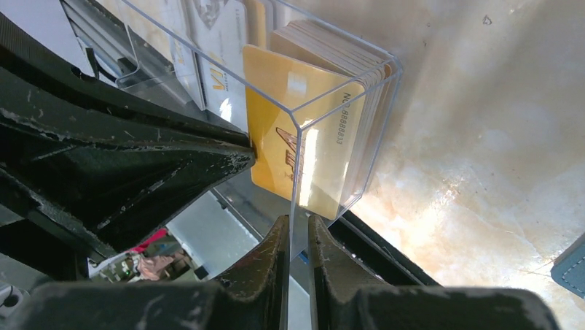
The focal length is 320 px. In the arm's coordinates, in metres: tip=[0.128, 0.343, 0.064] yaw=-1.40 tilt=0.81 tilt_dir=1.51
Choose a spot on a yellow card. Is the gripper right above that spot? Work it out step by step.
Yellow card: pixel (290, 80)
Spot straight below the gripper: (337, 194)
Error right in the image ≈ -0.026 m
Error up in the image ≈ 0.054 m
Image right, in the arm's axes = (cos(yaw), sin(yaw)) = (cos(-1.40), sin(-1.40)) = (0.170, -0.985)
Image up, in the arm's axes = (-sin(yaw), cos(yaw)) = (0.985, 0.170)
Move = error right * image right + error up * image up = -0.026 * (0.170, -0.985) + 0.054 * (0.985, 0.170) = (0.049, 0.035) m
New position = tip + move = (0.128, 0.343) + (0.049, 0.035) = (0.177, 0.378) m
Length of the move = sqrt(0.049^2 + 0.035^2) = 0.060 m
Lined up (within 0.02 m)? 0.060 >= 0.02, so no
